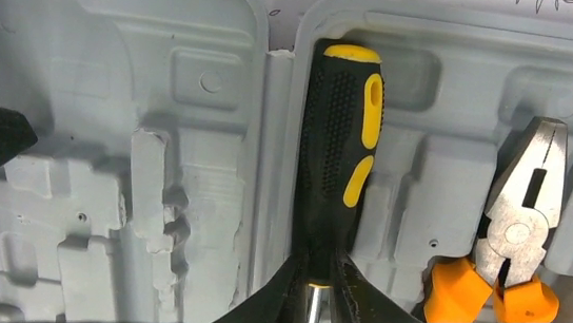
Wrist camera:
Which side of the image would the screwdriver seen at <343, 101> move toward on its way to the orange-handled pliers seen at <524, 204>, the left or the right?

right

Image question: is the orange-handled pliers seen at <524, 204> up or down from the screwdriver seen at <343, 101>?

down

